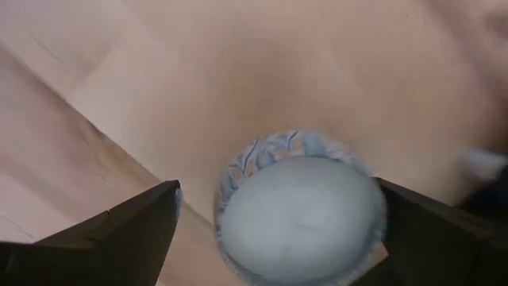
Query: Is the white candle seen at (298, 210) left or right of the gripper, and by how much?
Result: My estimate is 5 millimetres to the right.
